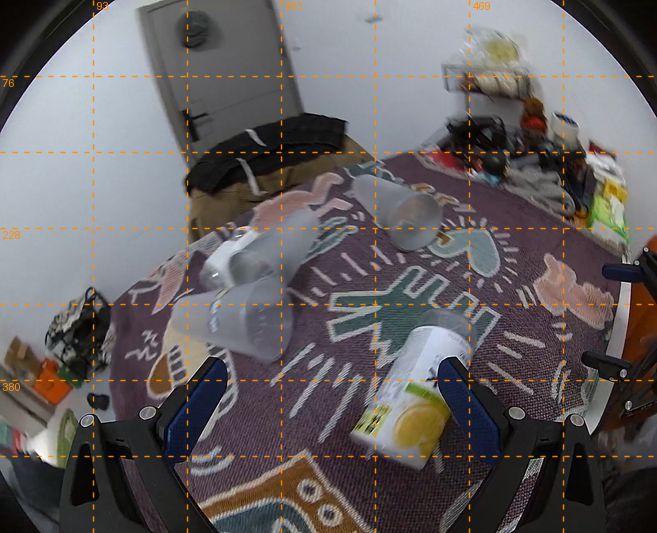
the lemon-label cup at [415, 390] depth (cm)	15.8
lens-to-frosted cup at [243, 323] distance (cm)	21.9
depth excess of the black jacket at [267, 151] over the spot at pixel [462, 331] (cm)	43.8
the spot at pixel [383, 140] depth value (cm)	115.2
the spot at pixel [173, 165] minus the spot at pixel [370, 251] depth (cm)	86.2
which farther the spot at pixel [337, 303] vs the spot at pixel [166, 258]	spot at pixel [166, 258]
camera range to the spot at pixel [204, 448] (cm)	20.1
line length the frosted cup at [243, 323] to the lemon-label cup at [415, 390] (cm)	15.6
